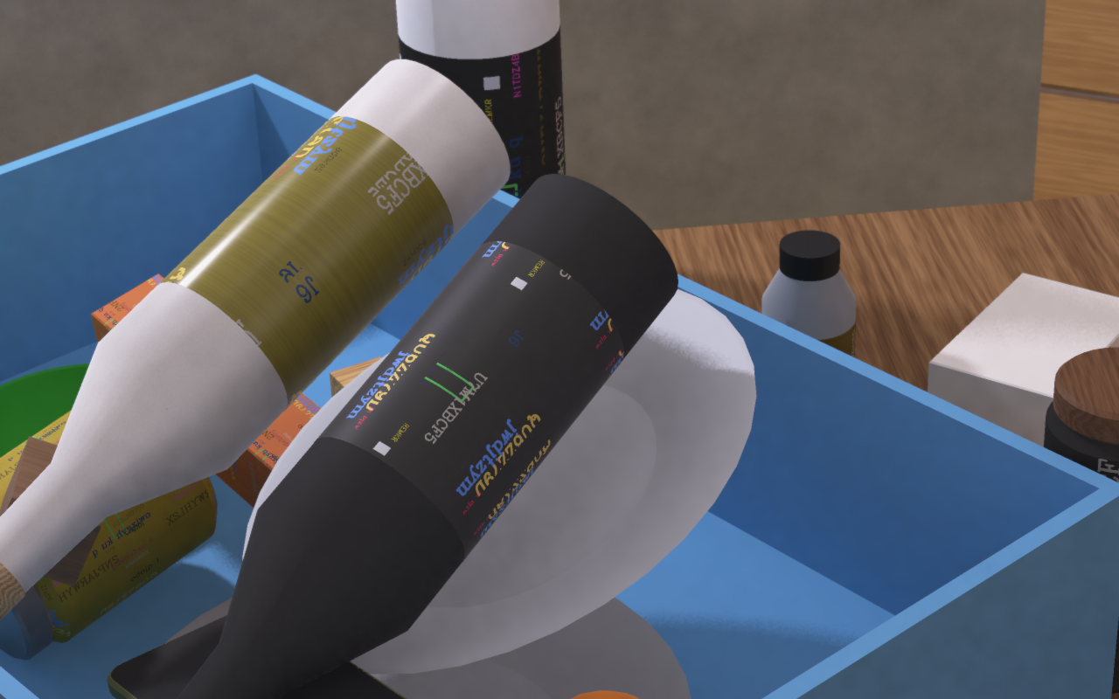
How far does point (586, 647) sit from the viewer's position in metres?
1.101

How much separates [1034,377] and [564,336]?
0.322m

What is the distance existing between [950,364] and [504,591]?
12.44 inches

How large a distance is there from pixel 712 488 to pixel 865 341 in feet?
1.248

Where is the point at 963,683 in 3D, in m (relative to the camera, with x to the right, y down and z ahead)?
(0.157, 0.130, 0.974)

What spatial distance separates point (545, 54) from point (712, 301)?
0.795ft

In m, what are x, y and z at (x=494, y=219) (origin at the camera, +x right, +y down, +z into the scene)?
(-0.033, -0.065, 1.263)

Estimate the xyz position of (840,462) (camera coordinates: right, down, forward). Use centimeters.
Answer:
(12.6, 5.1, 112.6)

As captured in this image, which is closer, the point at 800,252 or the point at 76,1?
the point at 800,252

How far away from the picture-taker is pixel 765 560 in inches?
46.36

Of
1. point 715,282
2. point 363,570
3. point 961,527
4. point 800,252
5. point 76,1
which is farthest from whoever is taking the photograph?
point 76,1

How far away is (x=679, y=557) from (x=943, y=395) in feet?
0.545

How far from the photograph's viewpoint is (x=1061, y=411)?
1.035m

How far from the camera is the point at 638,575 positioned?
0.975m

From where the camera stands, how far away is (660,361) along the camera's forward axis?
1.092 metres

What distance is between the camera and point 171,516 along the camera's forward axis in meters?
1.121

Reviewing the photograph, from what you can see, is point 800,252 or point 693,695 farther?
point 800,252

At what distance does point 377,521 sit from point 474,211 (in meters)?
0.205

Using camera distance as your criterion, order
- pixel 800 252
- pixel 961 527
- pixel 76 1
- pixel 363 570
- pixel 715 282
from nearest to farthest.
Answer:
pixel 363 570 → pixel 961 527 → pixel 800 252 → pixel 715 282 → pixel 76 1

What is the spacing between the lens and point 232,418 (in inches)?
40.72

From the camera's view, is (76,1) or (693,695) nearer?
(693,695)

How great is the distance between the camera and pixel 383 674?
110.5 centimetres

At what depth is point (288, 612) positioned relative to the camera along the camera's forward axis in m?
0.950
